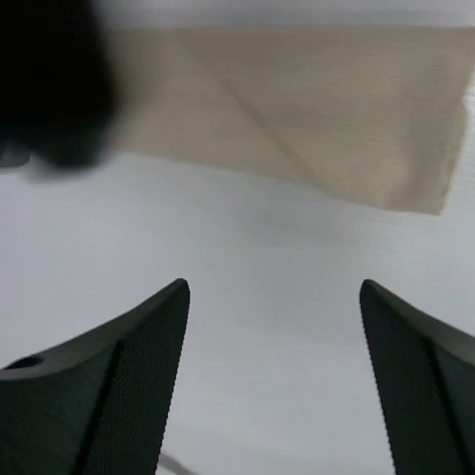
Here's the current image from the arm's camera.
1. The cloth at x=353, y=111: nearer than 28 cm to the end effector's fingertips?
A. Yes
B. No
A.
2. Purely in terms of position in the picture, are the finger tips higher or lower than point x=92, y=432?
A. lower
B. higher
B.
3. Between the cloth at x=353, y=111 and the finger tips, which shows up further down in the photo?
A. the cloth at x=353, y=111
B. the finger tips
B.
